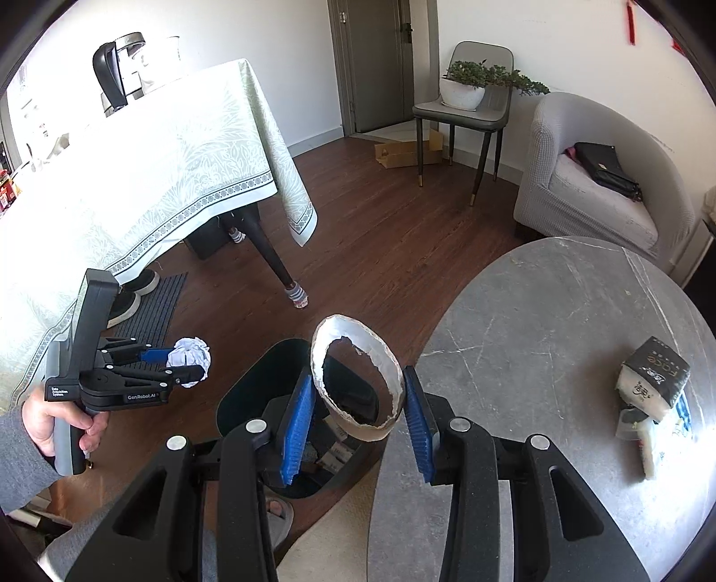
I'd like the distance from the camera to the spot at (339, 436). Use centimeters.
59.9 cm.
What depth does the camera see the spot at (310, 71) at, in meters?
1.446 m.
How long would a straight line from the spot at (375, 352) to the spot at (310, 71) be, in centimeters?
216.5 cm.
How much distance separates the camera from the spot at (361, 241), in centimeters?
105.9 cm.
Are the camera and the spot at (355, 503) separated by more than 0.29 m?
Yes.
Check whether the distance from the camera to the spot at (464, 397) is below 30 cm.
Yes.
